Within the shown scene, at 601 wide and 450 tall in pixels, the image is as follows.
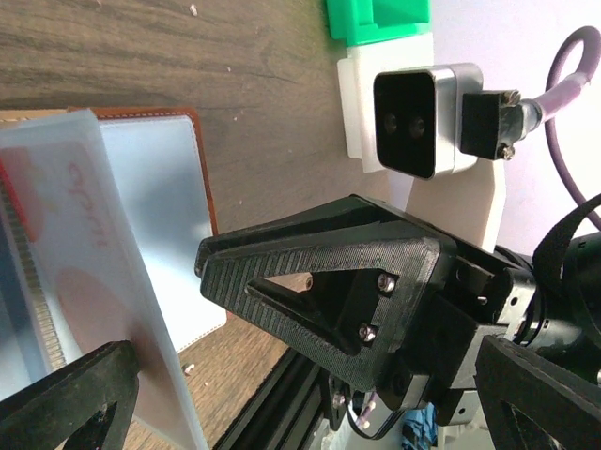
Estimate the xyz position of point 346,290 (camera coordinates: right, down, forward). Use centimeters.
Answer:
(1.8, 2.7, 15.9)

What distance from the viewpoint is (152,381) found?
0.10 metres

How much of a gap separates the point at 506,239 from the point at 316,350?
59.5cm

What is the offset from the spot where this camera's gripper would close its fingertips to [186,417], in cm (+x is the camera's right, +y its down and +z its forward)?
(-3.2, 1.6, 0.2)

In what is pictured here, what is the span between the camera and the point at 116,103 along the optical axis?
0.14 metres

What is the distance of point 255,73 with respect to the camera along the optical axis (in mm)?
237

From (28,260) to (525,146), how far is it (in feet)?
2.11

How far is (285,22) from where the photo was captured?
10.78 inches

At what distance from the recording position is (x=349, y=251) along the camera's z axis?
0.13 metres

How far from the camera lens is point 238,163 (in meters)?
0.22

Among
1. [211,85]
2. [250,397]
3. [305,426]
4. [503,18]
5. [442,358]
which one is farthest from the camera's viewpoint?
[503,18]

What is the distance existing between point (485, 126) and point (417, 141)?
2.6 cm

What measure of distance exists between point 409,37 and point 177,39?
254mm

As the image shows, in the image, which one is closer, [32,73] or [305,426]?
[32,73]

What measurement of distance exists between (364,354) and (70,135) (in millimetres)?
116

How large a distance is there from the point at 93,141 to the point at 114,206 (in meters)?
0.01

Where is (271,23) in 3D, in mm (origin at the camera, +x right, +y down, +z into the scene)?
(-23, -143, 256)

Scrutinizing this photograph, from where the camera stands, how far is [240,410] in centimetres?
22.4

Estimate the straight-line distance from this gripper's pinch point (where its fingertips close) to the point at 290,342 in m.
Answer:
0.04

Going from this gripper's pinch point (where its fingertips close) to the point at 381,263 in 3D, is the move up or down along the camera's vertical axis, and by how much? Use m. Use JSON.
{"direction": "up", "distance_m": 0.022}

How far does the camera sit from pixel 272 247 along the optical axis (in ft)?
0.41

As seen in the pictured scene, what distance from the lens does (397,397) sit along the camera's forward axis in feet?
0.45

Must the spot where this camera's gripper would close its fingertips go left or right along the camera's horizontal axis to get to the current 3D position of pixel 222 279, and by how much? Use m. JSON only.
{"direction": "left", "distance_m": 0.028}

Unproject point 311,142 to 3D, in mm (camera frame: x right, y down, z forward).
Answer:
(6, -74, 320)

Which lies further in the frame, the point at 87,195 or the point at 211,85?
the point at 211,85

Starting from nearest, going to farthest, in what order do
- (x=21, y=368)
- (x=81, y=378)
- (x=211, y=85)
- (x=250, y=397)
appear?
(x=81, y=378)
(x=21, y=368)
(x=211, y=85)
(x=250, y=397)

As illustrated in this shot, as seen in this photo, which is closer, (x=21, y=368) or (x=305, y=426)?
(x=21, y=368)
